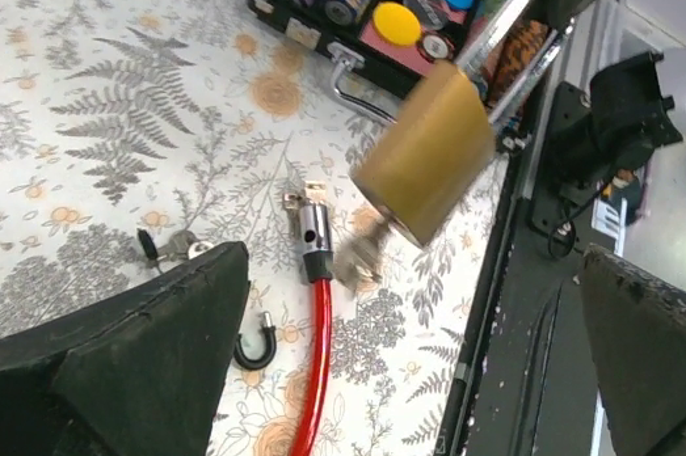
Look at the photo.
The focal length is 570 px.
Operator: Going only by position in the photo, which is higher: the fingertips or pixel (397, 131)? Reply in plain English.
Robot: In the photo, pixel (397, 131) appears higher than the fingertips.
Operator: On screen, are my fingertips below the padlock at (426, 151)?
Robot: Yes.
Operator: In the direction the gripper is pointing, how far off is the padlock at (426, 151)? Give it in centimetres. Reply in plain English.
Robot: Depth-wise, along the approach, the padlock at (426, 151) lies in front of the fingers by 3.1cm.
